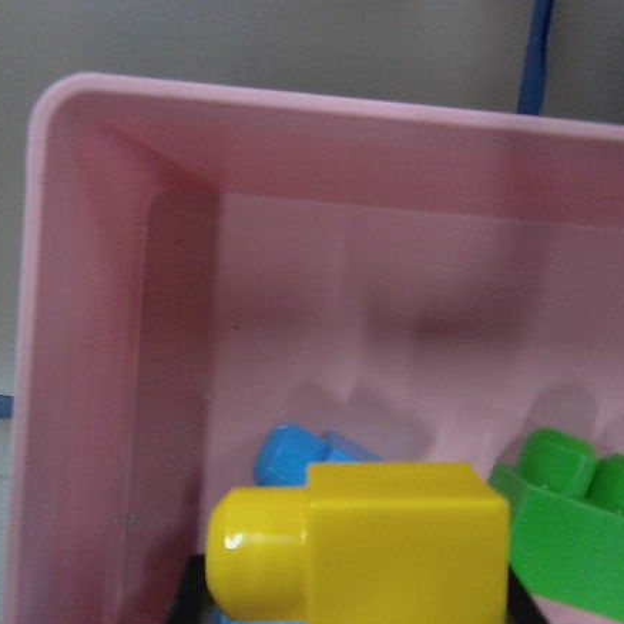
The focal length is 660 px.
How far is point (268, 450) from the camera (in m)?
0.247
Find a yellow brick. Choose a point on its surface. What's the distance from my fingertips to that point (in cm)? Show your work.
Where the fingertips would meet: pixel (354, 580), depth: about 16.0 cm
Yellow brick: pixel (371, 570), depth: about 13.3 cm
Forward = object depth - fingertip depth = 13.3 - 16.0 = -2.7 cm
Right of the fingertips: about 0.1 cm
Down from the fingertips: about -1.2 cm
Straight-line distance = sqrt(forward^2 + right^2 + down^2) = sqrt((-2.7)^2 + 0.1^2 + (-1.2)^2) = 3.0 cm
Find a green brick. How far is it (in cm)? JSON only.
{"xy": [584, 527], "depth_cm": 23.4}
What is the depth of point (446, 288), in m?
0.253
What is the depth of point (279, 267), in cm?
24.9
